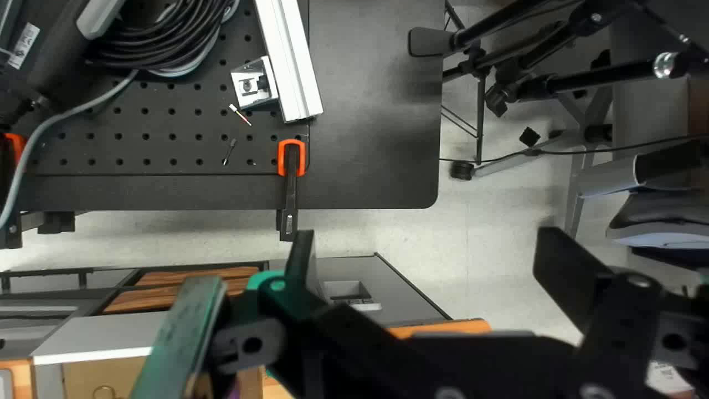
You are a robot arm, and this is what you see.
- Estimate the distance that separates the surface at (425, 351) and the surface at (273, 193). I need it in cm. Round it. Use a full sentence.
- A string stretched from the surface at (425, 351) to the surface at (273, 193) would measure 50 cm.
- Estimate the distance that separates the surface at (20, 310) and the surface at (61, 296). I need it in cm. Round it. Use a full sentence.
- A string stretched from the surface at (20, 310) to the surface at (61, 296) would measure 9 cm.
- Estimate the distance that separates the surface at (226, 304) and the surface at (109, 26). I need it in cm. Round it. Use a full sentence.
- A string stretched from the surface at (226, 304) to the surface at (109, 26) would measure 48 cm.
- The surface at (109, 26) — depth, in cm? Round it. Use a full sentence.
- In this image, the depth of the surface at (109, 26) is roughly 46 cm.
- How far away does the surface at (425, 351) sit from the point where this was shot, in cm? Round it. Use a full sentence.
- Measured from the camera, the surface at (425, 351) is 9 cm away.
- I want the depth gap: how far behind the surface at (20, 310) is the surface at (116, 285), in cm? Round it. Use a full sentence.
- The extra depth of the surface at (116, 285) over the surface at (20, 310) is 16 cm.
- Is the distance from the camera to the surface at (226, 304) smaller than the distance from the camera to the surface at (61, 296)? Write 1 for yes and 0 for no.
- 1
- Find out if the surface at (273, 193) is farther than 30 cm from the camera
Write 1 for yes and 0 for no.
- 1
